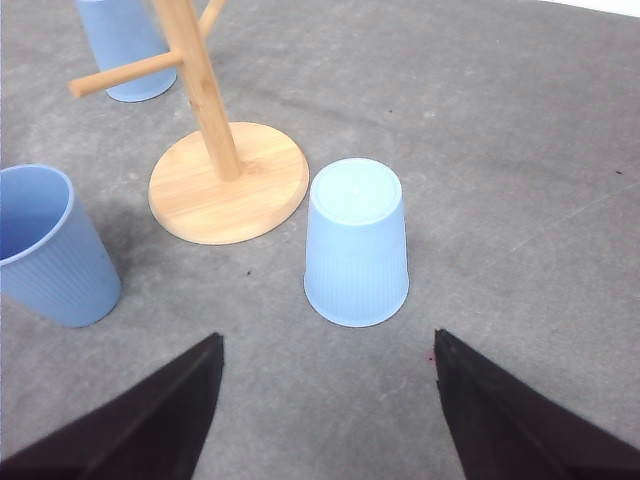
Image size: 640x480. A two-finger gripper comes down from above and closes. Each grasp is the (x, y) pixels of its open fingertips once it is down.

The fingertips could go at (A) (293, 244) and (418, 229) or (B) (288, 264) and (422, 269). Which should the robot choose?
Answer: A

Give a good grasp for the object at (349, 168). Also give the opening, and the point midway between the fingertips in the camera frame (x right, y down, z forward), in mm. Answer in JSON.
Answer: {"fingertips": [[293, 231], [418, 230]], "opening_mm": 83, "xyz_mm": [18, -5, 299]}

